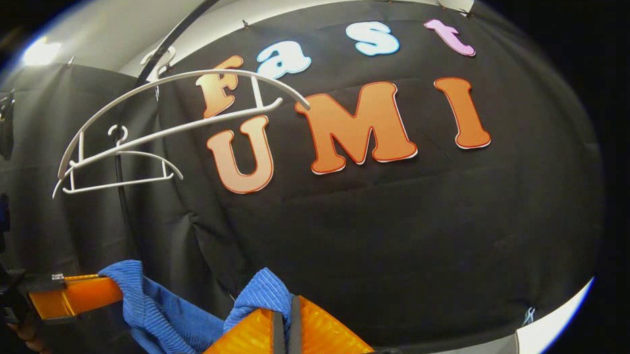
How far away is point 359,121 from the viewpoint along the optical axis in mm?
733

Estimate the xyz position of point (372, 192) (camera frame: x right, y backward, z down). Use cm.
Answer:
(20.4, -74.3, 5.8)

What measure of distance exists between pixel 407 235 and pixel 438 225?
131 mm

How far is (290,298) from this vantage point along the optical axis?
117mm

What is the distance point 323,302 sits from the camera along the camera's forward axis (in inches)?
32.01

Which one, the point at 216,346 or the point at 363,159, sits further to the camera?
the point at 363,159

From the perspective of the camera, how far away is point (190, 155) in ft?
2.847

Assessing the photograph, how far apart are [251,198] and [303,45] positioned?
0.774m

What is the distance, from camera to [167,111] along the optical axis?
0.835 meters

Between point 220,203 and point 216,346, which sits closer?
point 216,346

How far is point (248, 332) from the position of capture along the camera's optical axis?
0.264 ft

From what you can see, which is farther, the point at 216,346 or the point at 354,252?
the point at 354,252

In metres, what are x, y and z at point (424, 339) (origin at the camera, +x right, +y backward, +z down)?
(0.648, -0.736, 0.926)

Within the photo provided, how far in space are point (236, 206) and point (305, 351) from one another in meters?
0.855

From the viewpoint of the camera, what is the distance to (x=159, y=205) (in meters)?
0.827

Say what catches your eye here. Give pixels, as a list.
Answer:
- blue garment (165, 320)

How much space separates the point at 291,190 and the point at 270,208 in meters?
0.119

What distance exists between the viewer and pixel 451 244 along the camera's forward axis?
69.5cm
